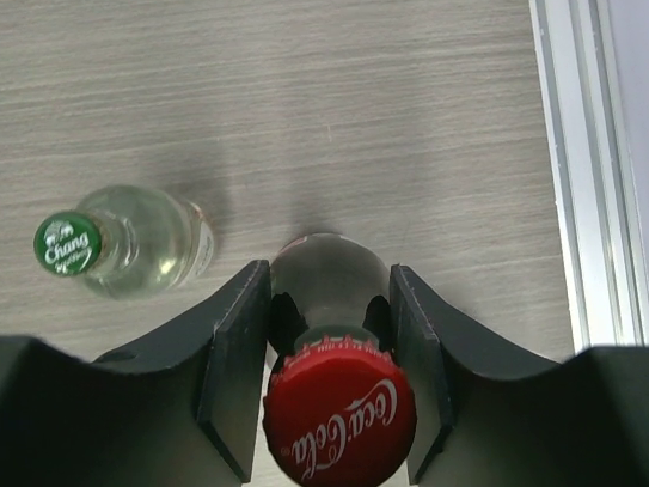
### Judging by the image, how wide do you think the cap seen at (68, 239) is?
about 2.6 cm

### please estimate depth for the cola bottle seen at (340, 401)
about 8.3 cm

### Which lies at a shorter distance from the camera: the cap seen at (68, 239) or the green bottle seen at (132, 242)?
the cap

